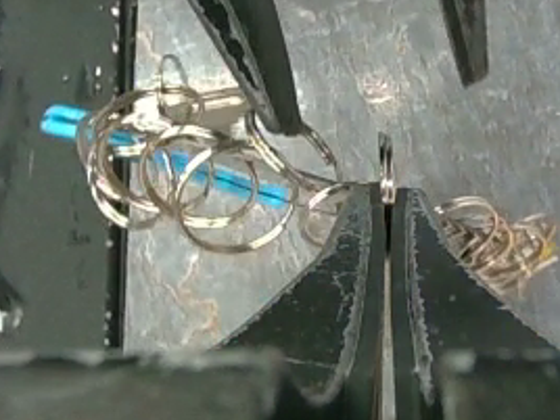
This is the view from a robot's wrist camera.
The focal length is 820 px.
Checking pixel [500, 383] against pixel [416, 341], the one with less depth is pixel [500, 383].
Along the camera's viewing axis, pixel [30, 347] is 40cm out.
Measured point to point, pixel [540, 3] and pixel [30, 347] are 29cm apart.
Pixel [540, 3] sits 39cm from the camera.
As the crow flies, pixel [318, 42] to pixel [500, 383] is 38cm.
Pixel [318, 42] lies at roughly 40cm from the camera.
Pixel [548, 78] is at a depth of 38cm.
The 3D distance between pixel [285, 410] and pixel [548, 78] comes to 37cm.
